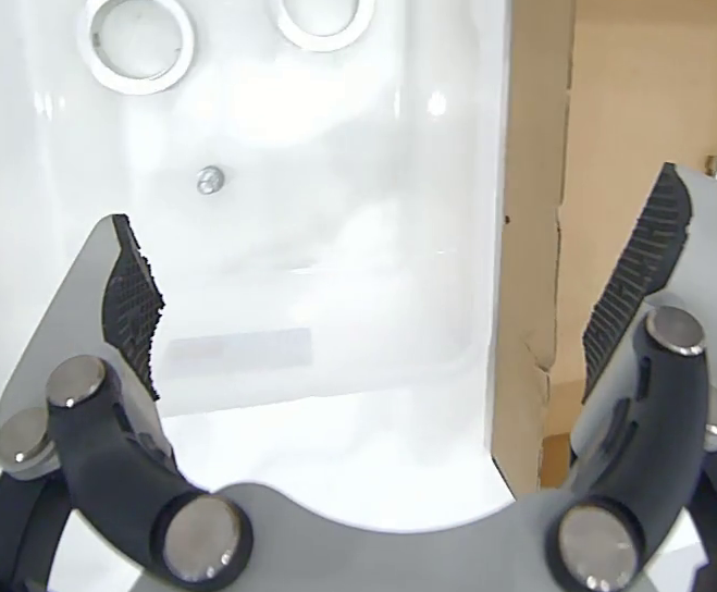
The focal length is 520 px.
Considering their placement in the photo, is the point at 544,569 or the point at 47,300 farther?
the point at 47,300

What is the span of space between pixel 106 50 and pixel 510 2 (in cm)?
20.0

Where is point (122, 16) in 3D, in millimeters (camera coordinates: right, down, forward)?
(-112, -127, 229)

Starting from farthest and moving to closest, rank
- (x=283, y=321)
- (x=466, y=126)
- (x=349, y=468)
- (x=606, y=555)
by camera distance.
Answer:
1. (x=349, y=468)
2. (x=283, y=321)
3. (x=466, y=126)
4. (x=606, y=555)

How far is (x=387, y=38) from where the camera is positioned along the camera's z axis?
0.246m

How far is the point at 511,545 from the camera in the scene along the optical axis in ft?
0.209

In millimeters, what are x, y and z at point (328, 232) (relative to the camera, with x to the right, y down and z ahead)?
(-19, -34, 285)

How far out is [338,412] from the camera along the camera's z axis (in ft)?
1.101

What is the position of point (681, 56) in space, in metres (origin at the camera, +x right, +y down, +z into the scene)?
(0.191, -0.140, 0.272)

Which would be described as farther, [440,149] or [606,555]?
[440,149]

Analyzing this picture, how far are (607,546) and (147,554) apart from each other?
53mm

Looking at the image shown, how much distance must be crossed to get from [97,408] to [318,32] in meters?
0.213

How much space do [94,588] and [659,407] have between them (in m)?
0.384

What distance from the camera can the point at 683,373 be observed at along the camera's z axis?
0.074 meters

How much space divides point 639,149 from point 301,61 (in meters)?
0.207

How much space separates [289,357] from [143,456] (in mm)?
170

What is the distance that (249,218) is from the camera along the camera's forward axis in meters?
0.276

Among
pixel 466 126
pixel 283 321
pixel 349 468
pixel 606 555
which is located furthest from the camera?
pixel 349 468

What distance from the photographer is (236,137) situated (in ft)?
0.845

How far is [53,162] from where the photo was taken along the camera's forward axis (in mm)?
252

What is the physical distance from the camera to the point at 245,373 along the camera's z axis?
0.242 meters

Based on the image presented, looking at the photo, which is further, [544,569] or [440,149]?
[440,149]

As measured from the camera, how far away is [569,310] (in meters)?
0.331
